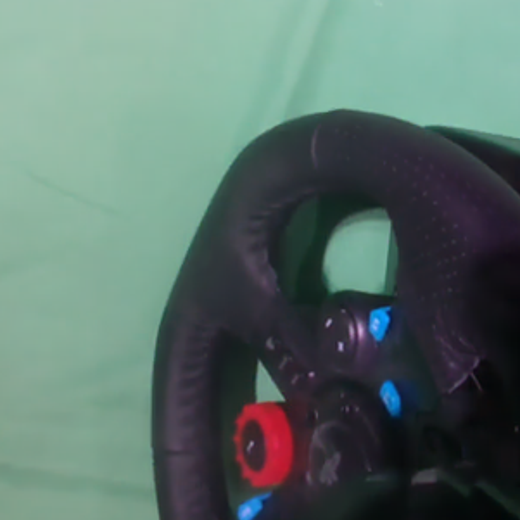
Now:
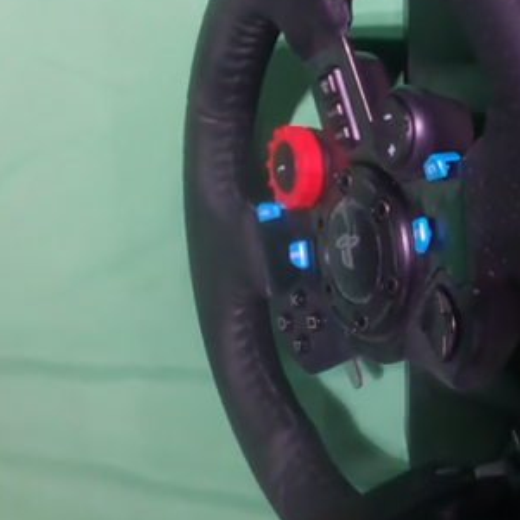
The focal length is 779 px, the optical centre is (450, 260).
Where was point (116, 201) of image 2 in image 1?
[98, 317]
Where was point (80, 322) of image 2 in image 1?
[50, 428]
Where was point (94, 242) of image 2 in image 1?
[72, 354]
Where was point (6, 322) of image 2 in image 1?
out of view
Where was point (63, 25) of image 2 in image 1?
[64, 146]
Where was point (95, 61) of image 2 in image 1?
[92, 183]
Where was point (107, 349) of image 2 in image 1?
[74, 457]
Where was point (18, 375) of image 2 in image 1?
out of view
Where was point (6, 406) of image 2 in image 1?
out of view
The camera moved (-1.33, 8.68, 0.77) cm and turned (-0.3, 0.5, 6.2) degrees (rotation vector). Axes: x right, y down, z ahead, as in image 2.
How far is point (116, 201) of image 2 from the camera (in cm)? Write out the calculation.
Match in image 1: (98, 317)
Lens distortion: small
Without the rotation = (98, 317) rotated by (0.3, -0.5, -6.2) degrees = (98, 351)
Disparity in y = 351 - 201 = 150 px
Pixels from centre = 351 - 260 = 91 px
Depth = (focal length × move down - pixels from centre × move ahead) / disparity = (779 × 8.68 - 91 × 0.77) / 150 = (6761.72 - 70.07) / 150 = 6691.65 / 150 = 44.6 cm
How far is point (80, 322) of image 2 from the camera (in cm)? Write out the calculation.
Match in image 1: (50, 428)
Lens distortion: small
Without the rotation = (50, 428) rotated by (0.3, -0.5, -6.2) degrees = (62, 467)
Disparity in y = 467 - 322 = 145 px
Pixels from centre = 467 - 260 = 207 px
Depth = (focal length × move down - pixels from centre × move ahead) / disparity = (779 × 8.68 - 207 × 0.77) / 145 = (6761.72 - 159.39) / 145 = 6602.33 / 145 = 45.5 cm
